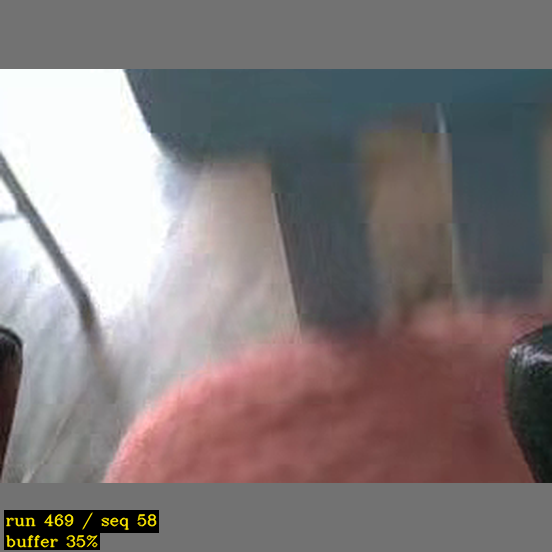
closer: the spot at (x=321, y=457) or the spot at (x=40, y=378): the spot at (x=321, y=457)
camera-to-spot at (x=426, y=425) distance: 32.9 centimetres
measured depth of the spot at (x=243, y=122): 37.0 centimetres
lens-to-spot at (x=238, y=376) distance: 38.1 centimetres
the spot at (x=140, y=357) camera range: 95.9 centimetres
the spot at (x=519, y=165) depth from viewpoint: 39.8 centimetres
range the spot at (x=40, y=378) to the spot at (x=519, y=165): 73.0 centimetres
